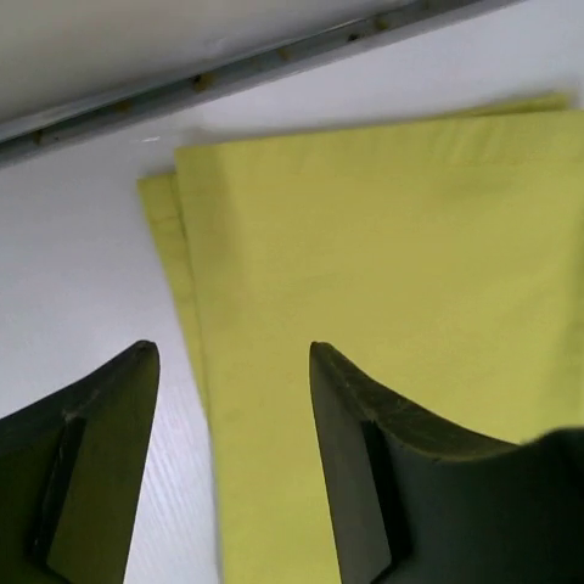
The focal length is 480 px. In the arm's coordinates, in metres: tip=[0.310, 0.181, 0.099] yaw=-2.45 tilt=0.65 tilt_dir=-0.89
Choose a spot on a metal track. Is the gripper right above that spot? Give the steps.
Metal track: at (419, 17)
Going straight down, the gripper lands at: (237, 289)
Gap right in the picture: about 0.081 m
Gap up in the picture: about 0.120 m
Picture right, in the arm's axes = (cos(yaw), sin(yaw)) = (cos(-2.45), sin(-2.45)) = (-0.770, -0.638)
Picture up, in the arm's axes = (-sin(yaw), cos(yaw)) = (0.638, -0.770)
Move = gap right * picture right + gap up * picture up = 0.081 * (-0.770, -0.638) + 0.120 * (0.638, -0.770) = (0.014, -0.144) m
Goal = tip + move = (0.310, 0.181) + (0.014, -0.144) = (0.324, 0.037) m
Length of the move = sqrt(0.014^2 + (-0.144)^2) = 0.145 m
Lined up (within 0.02 m)? 0.145 >= 0.02, so no
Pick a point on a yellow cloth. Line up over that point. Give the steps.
Yellow cloth: at (432, 248)
Going straight down, the gripper lands at: (237, 289)
Gap right in the picture: about 0.093 m
Gap up in the picture: about 0.019 m
Picture right, in the arm's axes = (cos(yaw), sin(yaw)) = (cos(-2.45), sin(-2.45)) = (-0.770, -0.638)
Picture up, in the arm's axes = (-sin(yaw), cos(yaw)) = (0.638, -0.770)
Move = gap right * picture right + gap up * picture up = 0.093 * (-0.770, -0.638) + 0.019 * (0.638, -0.770) = (-0.059, -0.074) m
Goal = tip + move = (0.310, 0.181) + (-0.059, -0.074) = (0.251, 0.107) m
Length of the move = sqrt((-0.059)^2 + (-0.074)^2) = 0.095 m
Lined up to begin with (within 0.02 m)? 0.095 >= 0.02, so no
